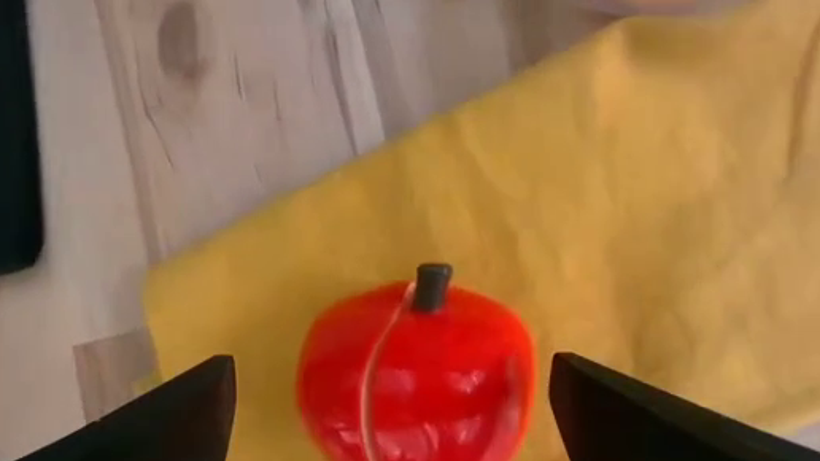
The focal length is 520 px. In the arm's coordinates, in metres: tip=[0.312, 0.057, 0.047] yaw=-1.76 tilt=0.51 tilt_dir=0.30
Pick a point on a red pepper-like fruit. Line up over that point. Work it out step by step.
Red pepper-like fruit: at (412, 402)
Where the gripper would land: (403, 373)
Offset right in the image ≈ 0.002 m
Offset up in the image ≈ -0.007 m
Image right, in the arm's axes = (cos(yaw), sin(yaw)) = (cos(-1.76), sin(-1.76)) = (-0.188, -0.982)
Image up, in the arm's axes = (-sin(yaw), cos(yaw)) = (0.982, -0.188)
Move = offset right · image right + offset up · image up = 0.002 · (-0.188, -0.982) + (-0.007) · (0.982, -0.188) = (-0.007, -0.001) m
New position = tip + move = (0.312, 0.057) + (-0.007, -0.001) = (0.305, 0.056) m
Distance to move = √((-0.007)² + (-0.001)²) = 0.007 m
Already lined up (within 0.02 m)? 0.007 < 0.02, so yes
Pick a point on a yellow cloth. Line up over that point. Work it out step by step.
Yellow cloth: at (626, 207)
Where the gripper would land: (403, 373)
Offset right in the image ≈ 0.057 m
Offset up in the image ≈ 0.043 m
Image right, in the arm's axes = (cos(yaw), sin(yaw)) = (cos(-1.76), sin(-1.76)) = (-0.188, -0.982)
Image up, in the arm's axes = (-sin(yaw), cos(yaw)) = (0.982, -0.188)
Move = offset right · image right + offset up · image up = 0.057 · (-0.188, -0.982) + 0.043 · (0.982, -0.188) = (0.032, -0.064) m
New position = tip + move = (0.312, 0.057) + (0.032, -0.064) = (0.344, -0.007) m
Distance to move = √(0.032² + (-0.064)²) = 0.072 m
Already lined up (within 0.02 m)? 0.072 ≥ 0.02, so no
